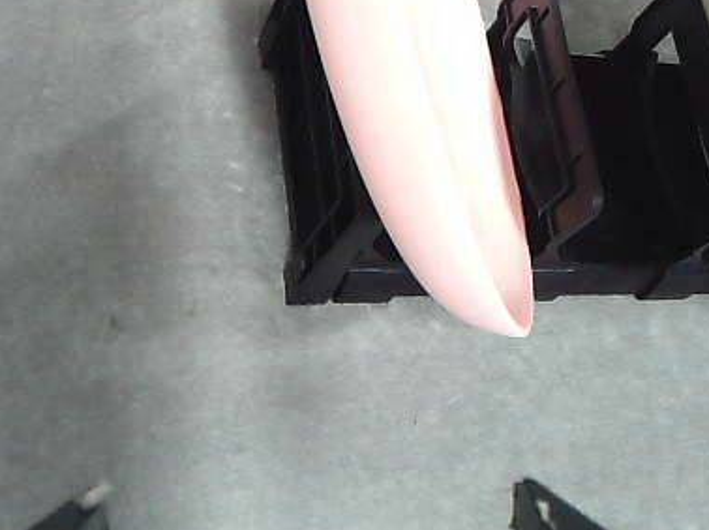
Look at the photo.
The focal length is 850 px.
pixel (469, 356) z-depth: 14 inches.
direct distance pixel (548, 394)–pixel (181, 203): 7 inches.
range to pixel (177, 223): 13 inches.
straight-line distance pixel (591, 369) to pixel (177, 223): 7 inches.
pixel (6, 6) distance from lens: 13 inches.
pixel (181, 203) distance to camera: 13 inches.
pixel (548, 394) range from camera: 14 inches.
